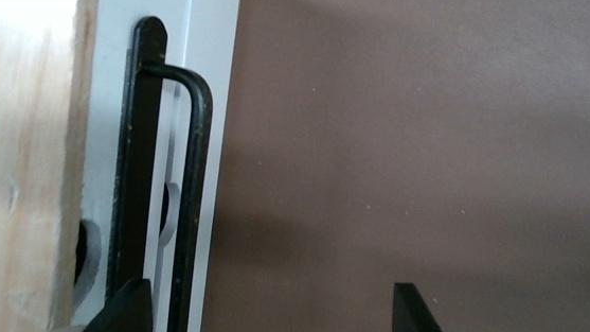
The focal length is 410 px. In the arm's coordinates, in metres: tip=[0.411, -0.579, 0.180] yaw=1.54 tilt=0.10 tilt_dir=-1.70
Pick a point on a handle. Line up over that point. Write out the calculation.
Handle: pixel (198, 190)
Where the gripper would land: (308, 206)
Gap right in the image: about -0.042 m
Gap up in the image: about 0.040 m
Image right, in the arm's axes = (cos(yaw), sin(yaw)) = (cos(1.54), sin(1.54)) = (0.031, 1.000)
Image up, in the arm's axes = (-sin(yaw), cos(yaw)) = (-1.000, 0.031)
Move = gap right * image right + gap up * image up = -0.042 * (0.031, 1.000) + 0.040 * (-1.000, 0.031) = (-0.041, -0.041) m
New position = tip + move = (0.411, -0.579) + (-0.041, -0.041) = (0.370, -0.620) m
Distance to move = sqrt((-0.041)^2 + (-0.041)^2) = 0.058 m
Lined up before the move (within 0.02 m)? 0.058 >= 0.02, so no
